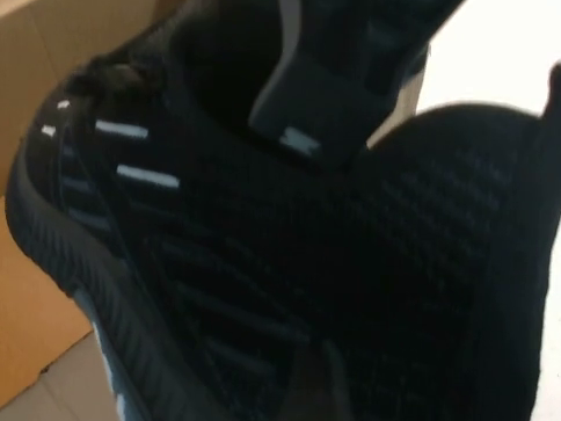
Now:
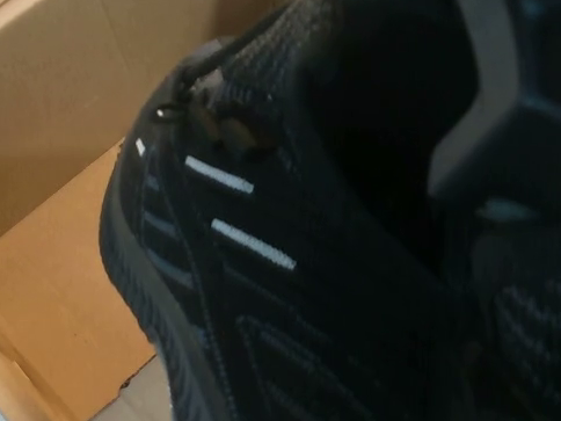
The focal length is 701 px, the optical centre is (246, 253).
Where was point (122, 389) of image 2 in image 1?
[41, 374]
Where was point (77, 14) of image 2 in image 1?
[16, 43]
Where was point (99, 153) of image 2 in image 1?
hidden
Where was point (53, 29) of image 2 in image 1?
out of view
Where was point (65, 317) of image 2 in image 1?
out of view
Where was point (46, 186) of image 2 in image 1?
out of view
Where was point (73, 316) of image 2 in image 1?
out of view
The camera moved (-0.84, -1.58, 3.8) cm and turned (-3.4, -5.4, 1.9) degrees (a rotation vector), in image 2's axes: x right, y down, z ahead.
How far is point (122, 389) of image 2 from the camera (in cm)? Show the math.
Same point in image 1: (41, 374)
Lens distortion: small
Without the rotation = (41, 374) rotated by (3.4, 5.4, -1.9) degrees = (116, 335)
Disparity in y = 335 - 389 = -54 px
Pixels from centre = 335 - 253 = 82 px
Depth = (focal length * move down - pixels from centre * move ahead) / disparity = (701 * (-1.58) - 82 * 3.8) / (-54) = (-1107.58 - 311.6) / (-54) = -1419.18 / (-54) = 26.3 cm
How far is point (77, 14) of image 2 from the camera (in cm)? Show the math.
Same point in image 1: (16, 43)
Lens distortion: small
Without the rotation = (16, 43) rotated by (3.4, 5.4, -1.9) degrees = (76, 10)
Disparity in y = 10 - 14 = -4 px, too small to triangulate
Depth ~ 41.8 cm
